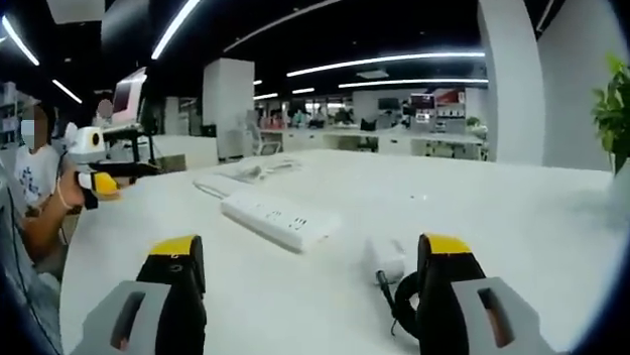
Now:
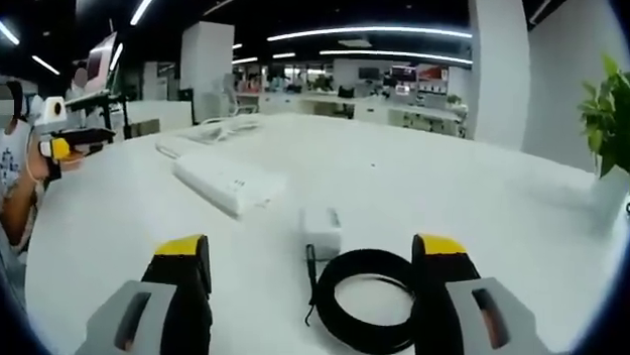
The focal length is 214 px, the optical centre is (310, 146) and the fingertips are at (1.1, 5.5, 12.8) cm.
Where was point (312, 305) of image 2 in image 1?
[395, 319]
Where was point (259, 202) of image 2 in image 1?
[318, 238]
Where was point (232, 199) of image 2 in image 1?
[294, 236]
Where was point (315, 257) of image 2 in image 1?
[387, 281]
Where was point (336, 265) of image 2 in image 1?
[407, 285]
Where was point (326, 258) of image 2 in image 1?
[395, 281]
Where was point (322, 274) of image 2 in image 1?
[395, 294]
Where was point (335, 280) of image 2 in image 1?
[407, 297]
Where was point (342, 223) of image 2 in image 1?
[405, 250]
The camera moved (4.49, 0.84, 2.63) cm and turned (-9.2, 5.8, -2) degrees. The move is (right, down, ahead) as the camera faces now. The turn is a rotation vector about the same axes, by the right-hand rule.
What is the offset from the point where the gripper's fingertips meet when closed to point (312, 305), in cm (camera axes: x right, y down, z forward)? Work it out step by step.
Same point in image 1: (395, 319)
Lens distortion: too large to triangulate
Estimated depth ≈ 10.9 cm
Right of the camera ≈ 0.1 cm
Down from the camera ≈ 10.2 cm
From the fingertips = (right, down, depth) - fingertips = (0.1, 10.2, 10.9) - (1.1, 5.5, 12.8) = (-1.0, 4.7, -1.9) cm
Between the fingers? no
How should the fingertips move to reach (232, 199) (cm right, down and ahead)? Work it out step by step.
Same point in image 1: (294, 236)
Lens distortion: too large to triangulate
Estimated depth ≈ 23.7 cm
Right of the camera ≈ -9.4 cm
Down from the camera ≈ 6.3 cm
From the fingertips = (right, down, depth) - fingertips = (-9.4, 6.3, 23.7) - (1.1, 5.5, 12.8) = (-10.5, 0.8, 10.9) cm
Between the fingers? no
